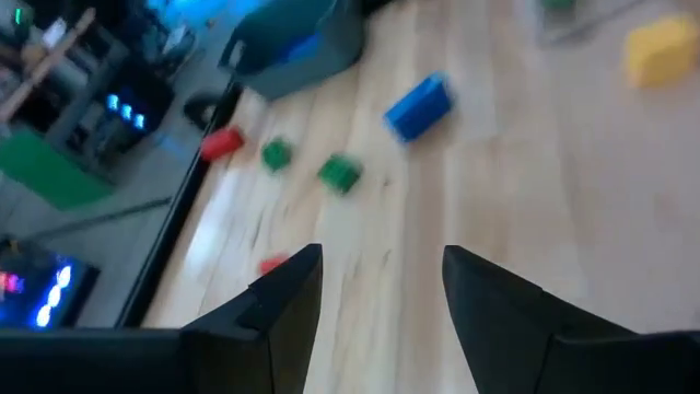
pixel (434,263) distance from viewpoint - 0.9 ft
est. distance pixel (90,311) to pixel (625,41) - 9.3 ft
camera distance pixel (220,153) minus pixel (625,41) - 0.8 ft
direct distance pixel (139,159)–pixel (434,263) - 11.7 ft
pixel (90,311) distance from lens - 7.3 ft
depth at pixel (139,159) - 10.4 ft
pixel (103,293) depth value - 7.4 ft
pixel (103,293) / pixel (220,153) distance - 7.7 ft
